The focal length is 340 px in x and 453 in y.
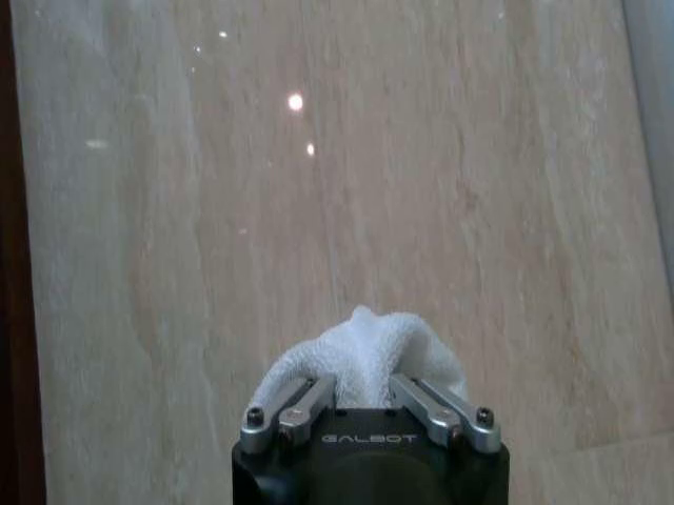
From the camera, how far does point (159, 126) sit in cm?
25.4

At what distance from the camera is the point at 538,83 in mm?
234

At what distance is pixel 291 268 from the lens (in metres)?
0.241

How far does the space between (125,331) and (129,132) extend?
4.44 inches

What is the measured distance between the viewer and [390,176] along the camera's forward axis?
9.41 inches

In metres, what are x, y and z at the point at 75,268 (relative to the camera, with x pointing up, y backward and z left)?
(-0.005, -0.254, 0.198)

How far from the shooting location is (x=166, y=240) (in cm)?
24.9

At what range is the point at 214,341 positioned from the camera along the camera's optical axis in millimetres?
243

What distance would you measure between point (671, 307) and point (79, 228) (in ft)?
1.373

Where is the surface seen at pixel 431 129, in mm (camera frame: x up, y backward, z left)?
(69, -238, -65)

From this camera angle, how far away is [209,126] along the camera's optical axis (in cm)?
25.1

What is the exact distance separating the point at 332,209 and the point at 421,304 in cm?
8.0

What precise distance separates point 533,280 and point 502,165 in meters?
0.062

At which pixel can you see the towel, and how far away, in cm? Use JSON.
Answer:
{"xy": [363, 359], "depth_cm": 16.2}

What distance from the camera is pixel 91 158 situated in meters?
0.257
